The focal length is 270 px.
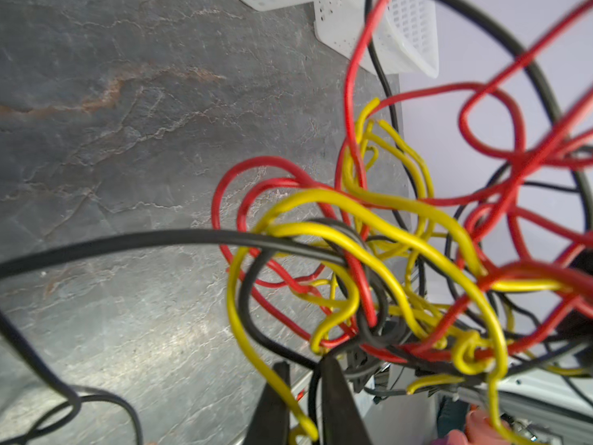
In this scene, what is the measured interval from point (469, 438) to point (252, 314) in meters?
0.753

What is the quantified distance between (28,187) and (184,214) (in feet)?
0.288

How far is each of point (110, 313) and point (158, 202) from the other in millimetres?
74

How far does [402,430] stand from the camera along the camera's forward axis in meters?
0.533

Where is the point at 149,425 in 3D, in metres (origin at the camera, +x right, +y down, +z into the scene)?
(-0.101, 0.130, 0.189)

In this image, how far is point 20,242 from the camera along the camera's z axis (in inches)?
5.71

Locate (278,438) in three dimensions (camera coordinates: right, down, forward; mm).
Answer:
(-4, 46, 63)

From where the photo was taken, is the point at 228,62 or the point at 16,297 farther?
the point at 228,62

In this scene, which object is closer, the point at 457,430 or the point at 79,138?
the point at 79,138

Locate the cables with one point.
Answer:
(369,256)

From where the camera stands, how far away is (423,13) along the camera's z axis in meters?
0.462

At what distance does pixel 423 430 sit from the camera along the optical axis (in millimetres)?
626

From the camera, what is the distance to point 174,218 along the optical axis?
0.683ft

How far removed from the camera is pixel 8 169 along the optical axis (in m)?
0.143

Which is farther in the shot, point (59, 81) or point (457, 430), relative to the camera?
point (457, 430)

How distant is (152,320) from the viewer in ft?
0.633

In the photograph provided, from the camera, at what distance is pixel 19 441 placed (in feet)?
0.466

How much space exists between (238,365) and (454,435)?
0.677 metres
